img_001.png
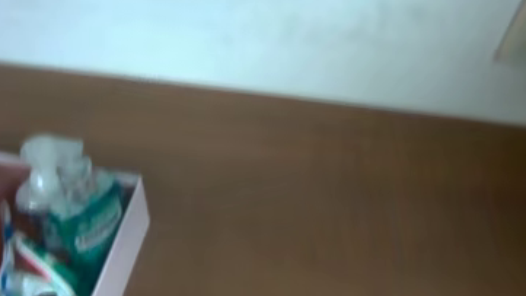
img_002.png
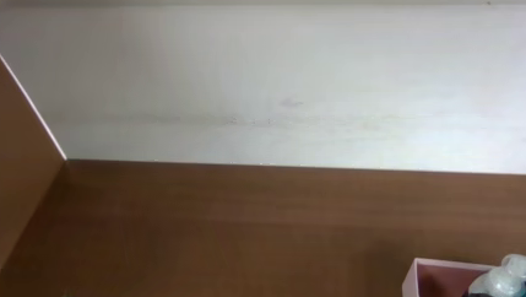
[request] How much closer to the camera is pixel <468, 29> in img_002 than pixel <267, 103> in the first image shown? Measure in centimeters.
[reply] 18.8 centimetres
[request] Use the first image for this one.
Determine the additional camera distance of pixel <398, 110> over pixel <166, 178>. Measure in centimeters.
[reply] 13.9 centimetres
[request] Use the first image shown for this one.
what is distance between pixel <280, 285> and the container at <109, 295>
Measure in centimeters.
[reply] 19.4 centimetres
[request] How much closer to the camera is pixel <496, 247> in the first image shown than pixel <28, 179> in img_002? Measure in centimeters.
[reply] 19.1 centimetres
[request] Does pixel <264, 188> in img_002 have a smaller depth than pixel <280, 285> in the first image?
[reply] No
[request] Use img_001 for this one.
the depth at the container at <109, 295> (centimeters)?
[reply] 50.4 centimetres
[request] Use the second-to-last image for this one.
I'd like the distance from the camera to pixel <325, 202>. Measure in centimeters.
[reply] 66.4 centimetres
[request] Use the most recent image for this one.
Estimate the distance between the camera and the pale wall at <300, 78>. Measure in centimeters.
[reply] 70.8 centimetres
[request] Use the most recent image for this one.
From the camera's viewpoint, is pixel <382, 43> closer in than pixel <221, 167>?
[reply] Yes
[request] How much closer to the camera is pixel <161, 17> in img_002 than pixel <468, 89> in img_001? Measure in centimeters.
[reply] 11.8 centimetres
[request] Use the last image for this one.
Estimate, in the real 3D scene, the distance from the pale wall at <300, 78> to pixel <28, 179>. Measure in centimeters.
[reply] 58.7 centimetres
